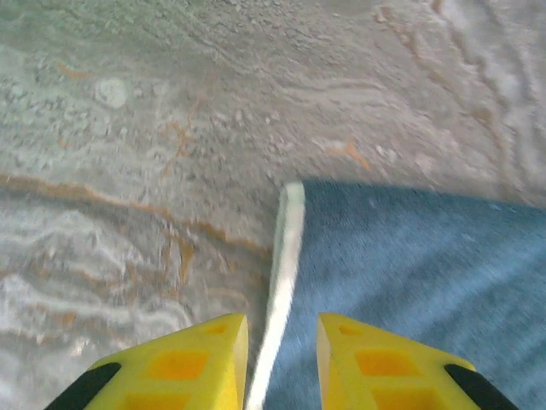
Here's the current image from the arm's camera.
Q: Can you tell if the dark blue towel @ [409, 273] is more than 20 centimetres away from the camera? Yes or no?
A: no
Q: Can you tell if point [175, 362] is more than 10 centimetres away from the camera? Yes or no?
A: no
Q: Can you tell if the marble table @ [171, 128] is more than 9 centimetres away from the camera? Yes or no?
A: yes
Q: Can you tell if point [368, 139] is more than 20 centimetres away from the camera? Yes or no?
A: no
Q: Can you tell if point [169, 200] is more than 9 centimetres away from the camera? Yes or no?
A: yes
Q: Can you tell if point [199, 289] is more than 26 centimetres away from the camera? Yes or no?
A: no
